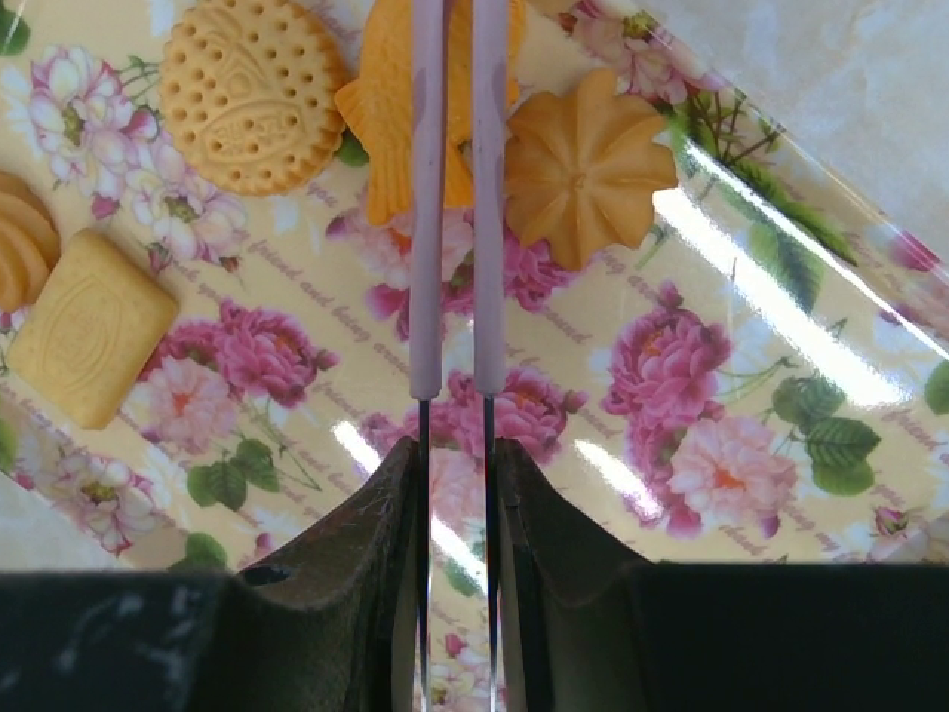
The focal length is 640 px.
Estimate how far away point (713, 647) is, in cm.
3.5
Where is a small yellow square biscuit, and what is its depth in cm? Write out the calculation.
Position in the image: (104, 312)
Edges: (39, 298), (145, 364)
Size in the image = sqrt((145 - 39)^2 + (364 - 298)^2) = 125 px
True size ≈ 3.6 cm
Depth = focal length * true size / size in the image = 640 * 3.6 / 125 = 18.4 cm
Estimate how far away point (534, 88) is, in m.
0.15
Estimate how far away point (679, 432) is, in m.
0.17
